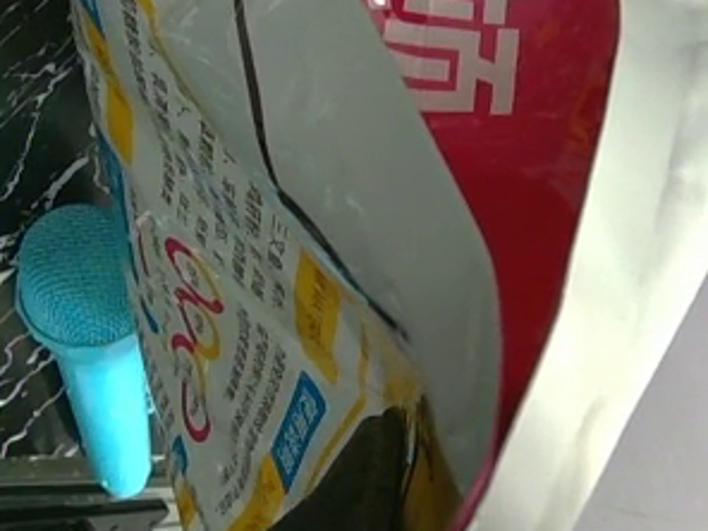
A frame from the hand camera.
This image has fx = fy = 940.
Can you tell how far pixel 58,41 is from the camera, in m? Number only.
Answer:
0.292
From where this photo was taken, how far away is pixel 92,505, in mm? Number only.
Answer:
543
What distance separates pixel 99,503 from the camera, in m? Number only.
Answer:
0.548
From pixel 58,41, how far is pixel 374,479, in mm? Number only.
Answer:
222
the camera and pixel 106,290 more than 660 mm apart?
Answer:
no
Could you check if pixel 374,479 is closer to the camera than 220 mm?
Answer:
yes
